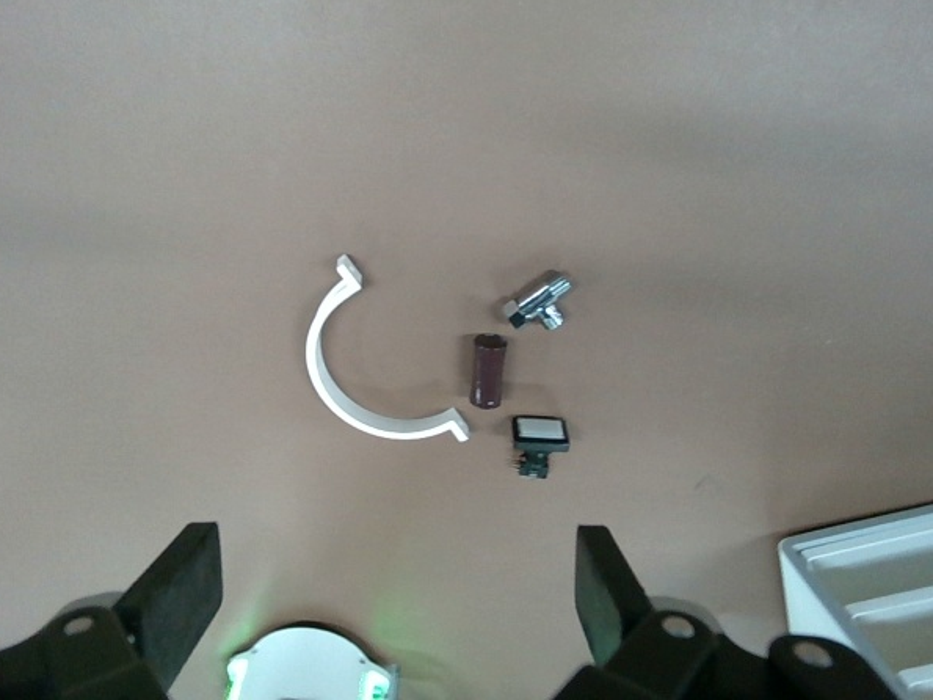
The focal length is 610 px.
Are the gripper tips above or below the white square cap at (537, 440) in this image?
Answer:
below
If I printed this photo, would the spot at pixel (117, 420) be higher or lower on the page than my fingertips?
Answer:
higher
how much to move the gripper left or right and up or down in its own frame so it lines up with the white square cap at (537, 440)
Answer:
right by 10.1 centimeters / down by 7.1 centimeters
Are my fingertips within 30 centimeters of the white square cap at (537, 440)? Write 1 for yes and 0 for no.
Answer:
0
